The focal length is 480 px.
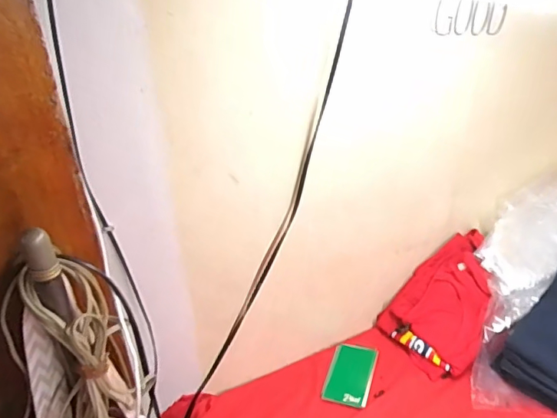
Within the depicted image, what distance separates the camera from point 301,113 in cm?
72.1

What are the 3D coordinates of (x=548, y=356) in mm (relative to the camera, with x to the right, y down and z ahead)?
(494, 268, 795)

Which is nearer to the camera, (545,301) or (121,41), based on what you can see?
(121,41)

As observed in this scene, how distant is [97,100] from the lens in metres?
0.595

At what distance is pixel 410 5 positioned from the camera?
27.77 inches

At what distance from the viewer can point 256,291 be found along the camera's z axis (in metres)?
0.803

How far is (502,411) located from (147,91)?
0.764m

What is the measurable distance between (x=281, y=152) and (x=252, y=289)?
0.769 ft

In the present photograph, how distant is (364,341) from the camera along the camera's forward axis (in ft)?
3.165

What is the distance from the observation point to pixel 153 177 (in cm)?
67.7

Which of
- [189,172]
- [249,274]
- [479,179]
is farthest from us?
[479,179]

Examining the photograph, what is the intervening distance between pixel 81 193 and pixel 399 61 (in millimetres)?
490

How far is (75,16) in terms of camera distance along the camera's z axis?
1.809 ft

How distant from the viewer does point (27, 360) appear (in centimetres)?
52.5

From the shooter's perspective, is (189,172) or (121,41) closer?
(121,41)

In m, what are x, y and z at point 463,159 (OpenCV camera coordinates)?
(0.361, -0.095, 0.903)

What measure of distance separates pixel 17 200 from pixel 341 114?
1.428 ft

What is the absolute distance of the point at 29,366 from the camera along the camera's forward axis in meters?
0.529

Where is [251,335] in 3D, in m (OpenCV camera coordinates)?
(-0.045, 0.227, 0.844)

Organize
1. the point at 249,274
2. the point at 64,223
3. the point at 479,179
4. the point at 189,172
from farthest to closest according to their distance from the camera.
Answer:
the point at 479,179 > the point at 249,274 > the point at 189,172 > the point at 64,223

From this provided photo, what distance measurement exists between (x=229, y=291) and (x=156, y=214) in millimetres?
185

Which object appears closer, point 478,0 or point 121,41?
point 121,41

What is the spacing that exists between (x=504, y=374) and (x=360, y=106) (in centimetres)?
56.0
